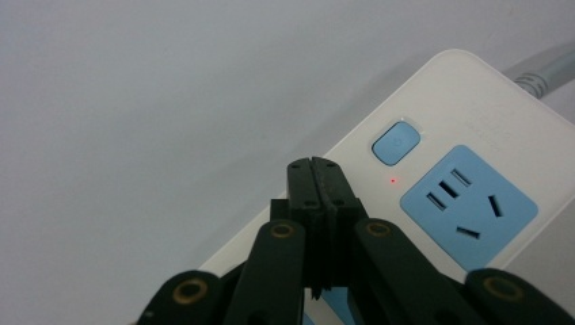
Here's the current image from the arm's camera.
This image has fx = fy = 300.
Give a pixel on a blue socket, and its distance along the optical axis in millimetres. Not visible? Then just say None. [468, 206], 106 mm
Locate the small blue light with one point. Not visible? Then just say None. None
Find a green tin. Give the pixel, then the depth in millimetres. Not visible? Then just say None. None
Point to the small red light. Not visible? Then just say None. [392, 180]
